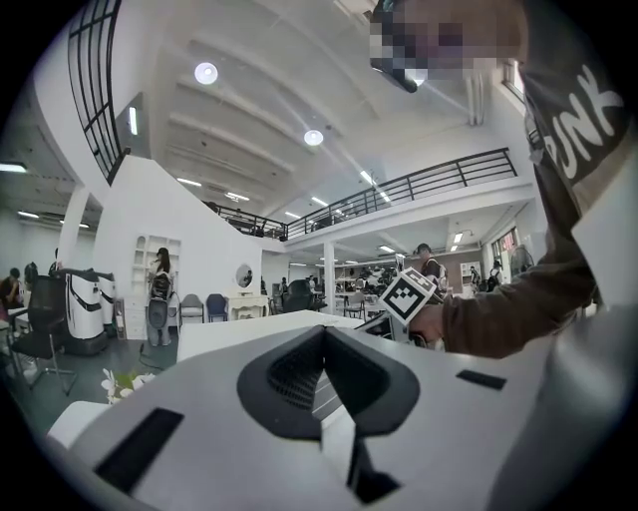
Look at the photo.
Please give distance of the spot at pixel (389, 270) from the spot at pixel (237, 134). Report lengths in m.
Answer: The 3D distance between the spot at pixel (389, 270) and the spot at pixel (237, 134) comes to 6.01 metres.
Please give distance of the spot at pixel (227, 266) from the spot at pixel (339, 371). Report lengths in m.
Answer: The 3D distance between the spot at pixel (227, 266) and the spot at pixel (339, 371) comes to 3.77 metres.
Please give distance of the spot at pixel (404, 133) from the spot at pixel (366, 208). Report lengths in m.
Answer: The 3D distance between the spot at pixel (404, 133) and the spot at pixel (366, 208) comes to 2.46 metres.
